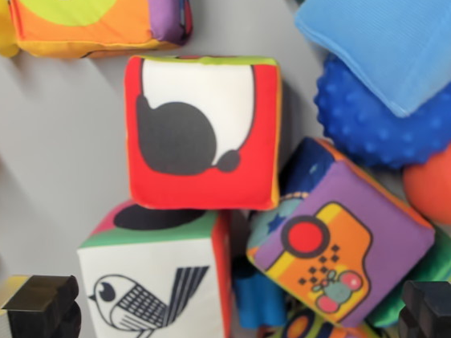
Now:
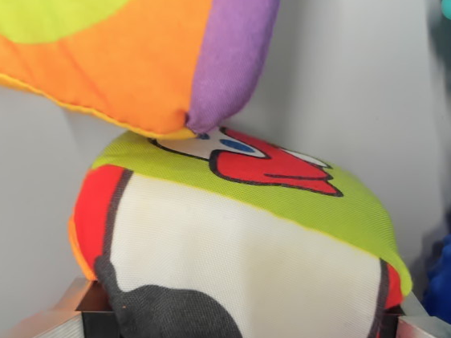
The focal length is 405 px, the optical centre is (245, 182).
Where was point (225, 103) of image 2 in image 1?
[165, 24]
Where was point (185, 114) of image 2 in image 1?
[150, 31]
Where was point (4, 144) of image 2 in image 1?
[81, 106]
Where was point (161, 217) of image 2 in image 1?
[156, 77]
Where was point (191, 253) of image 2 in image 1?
[171, 87]
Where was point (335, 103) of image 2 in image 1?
[242, 25]
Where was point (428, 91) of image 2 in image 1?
[289, 1]
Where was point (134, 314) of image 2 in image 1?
[157, 118]
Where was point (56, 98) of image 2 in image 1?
[104, 42]
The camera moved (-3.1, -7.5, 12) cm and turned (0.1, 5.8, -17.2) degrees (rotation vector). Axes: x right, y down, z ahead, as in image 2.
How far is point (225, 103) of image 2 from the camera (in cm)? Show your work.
Match in image 1: (165, 24)
Lens distortion: small
With the camera's turn undone = (165, 24) rotated by (-0.1, -5.8, 17.2) degrees = (174, -1)
Parallax in y = -1 - 103 = -104 px
Pixels from centre = -1 - 182 = -183 px
Depth = (focal length * move down - pixels from centre * move ahead) / parallax = (405 * (-7.5) - (-183) * 12) / (-104) = (-3037.5 - (-2196)) / (-104) = -841.5 / (-104) = 8.1 cm
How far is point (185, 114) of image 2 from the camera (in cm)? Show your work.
Match in image 1: (150, 31)
Lens distortion: small
With the camera's turn undone = (150, 31) rotated by (-0.1, -5.8, 17.2) degrees = (157, 0)
Parallax in y = 0 - 114 = -114 px
Pixels from centre = 0 - 182 = -182 px
Depth = (focal length * move down - pixels from centre * move ahead) / parallax = (405 * (-7.5) - (-182) * 12) / (-114) = (-3037.5 - (-2184)) / (-114) = -853.5 / (-114) = 7.5 cm
